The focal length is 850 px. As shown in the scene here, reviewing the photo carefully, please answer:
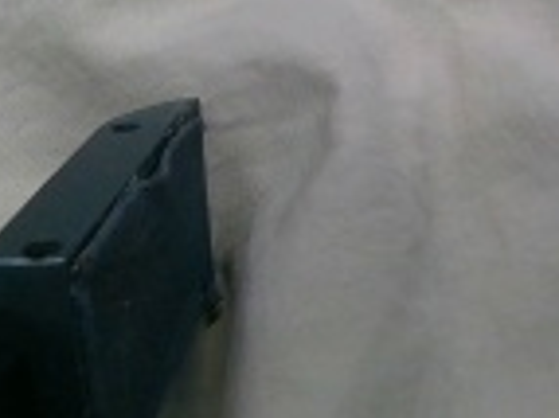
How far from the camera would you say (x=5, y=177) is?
0.123 metres

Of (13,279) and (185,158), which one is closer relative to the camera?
(13,279)

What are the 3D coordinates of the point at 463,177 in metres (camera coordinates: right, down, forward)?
(0.025, -0.004, 0.114)

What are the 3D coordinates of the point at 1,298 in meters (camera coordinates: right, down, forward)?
(-0.022, 0.007, 0.072)

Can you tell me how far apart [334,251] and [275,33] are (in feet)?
0.114

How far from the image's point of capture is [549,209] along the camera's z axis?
0.111m

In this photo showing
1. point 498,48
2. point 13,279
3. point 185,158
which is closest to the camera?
point 13,279

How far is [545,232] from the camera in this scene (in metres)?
0.109

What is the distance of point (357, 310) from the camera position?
0.104 metres

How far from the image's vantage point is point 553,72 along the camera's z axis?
0.117m

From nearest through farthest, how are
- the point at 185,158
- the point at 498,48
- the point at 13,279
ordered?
the point at 13,279
the point at 185,158
the point at 498,48

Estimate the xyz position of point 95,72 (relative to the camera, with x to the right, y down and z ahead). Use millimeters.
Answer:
(-26, -20, 125)

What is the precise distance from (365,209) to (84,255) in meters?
0.045

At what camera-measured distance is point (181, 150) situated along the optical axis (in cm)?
9.3

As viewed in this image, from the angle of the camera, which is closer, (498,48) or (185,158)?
(185,158)

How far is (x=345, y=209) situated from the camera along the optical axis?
0.357 ft

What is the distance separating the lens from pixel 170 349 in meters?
0.091

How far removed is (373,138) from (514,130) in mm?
20

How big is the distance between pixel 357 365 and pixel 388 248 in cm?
1.5

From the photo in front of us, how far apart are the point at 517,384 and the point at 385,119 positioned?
38mm

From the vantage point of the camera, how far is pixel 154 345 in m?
0.087

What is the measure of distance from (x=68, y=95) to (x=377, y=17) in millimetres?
47
